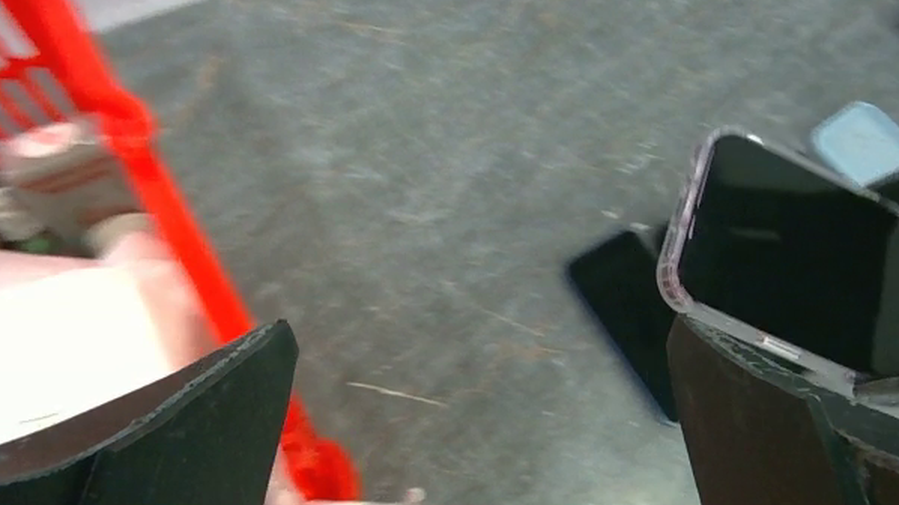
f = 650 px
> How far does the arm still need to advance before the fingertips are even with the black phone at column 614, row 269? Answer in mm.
About 233mm
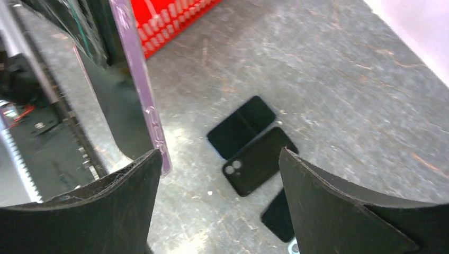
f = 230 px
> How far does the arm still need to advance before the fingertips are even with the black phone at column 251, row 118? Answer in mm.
About 237mm
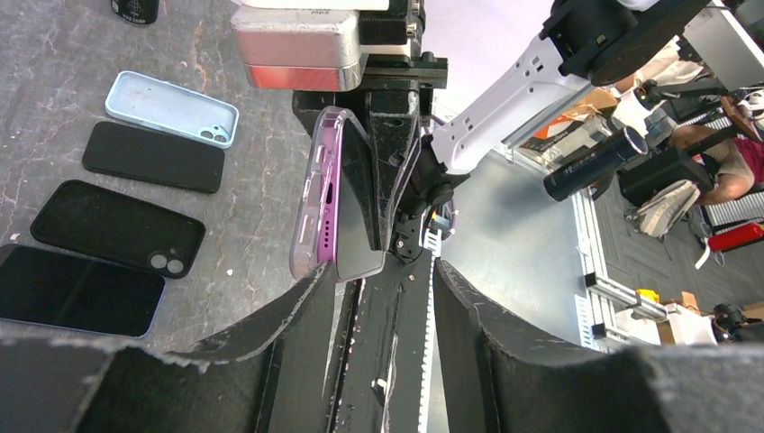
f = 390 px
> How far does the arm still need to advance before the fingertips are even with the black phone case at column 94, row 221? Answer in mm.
About 183mm
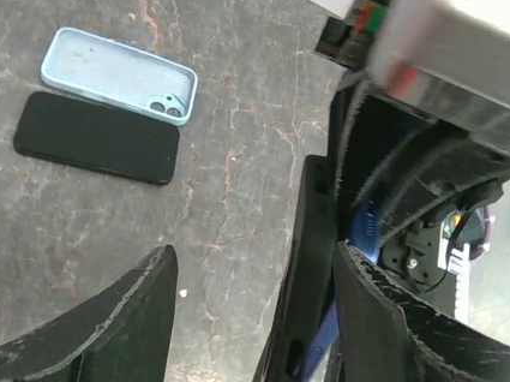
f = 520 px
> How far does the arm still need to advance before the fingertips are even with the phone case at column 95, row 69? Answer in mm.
About 357mm
